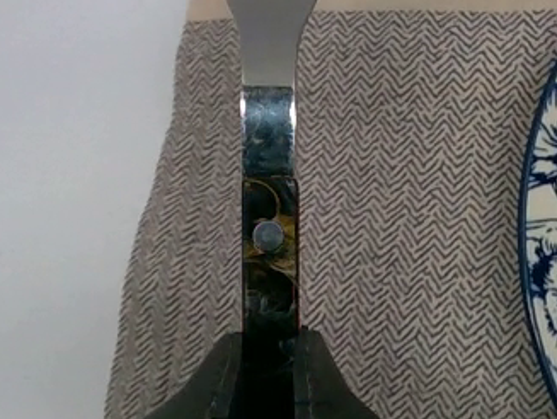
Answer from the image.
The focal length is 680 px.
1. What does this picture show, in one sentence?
It shows a gripper with a dark-handled metal utensil over a zigzag-patterned placemat, next to a blue and white plate.
2. From this vantage point, how far off is the striped placemat at <431, 227> (centimeters)? Digits only.
18.7
3. Identify whichever of the point at <269, 106> and the surface at <414, 208> lies farther from the camera.
surface at <414, 208>
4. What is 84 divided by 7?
12
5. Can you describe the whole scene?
A metal utensil with a dark, glossy handle is held above a placemat with a dark and beige zigzag pattern. Part of a blue and white plate shows at the right edge, and a plain pale surface is on the left. Black gripper fingers are visible at the bottom.
6. which is deeper the surface at <137, 43> or the surface at <333, 188>
surface at <137, 43>
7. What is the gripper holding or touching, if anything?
It appears to be holding a utensil by its dark, glossy handle.
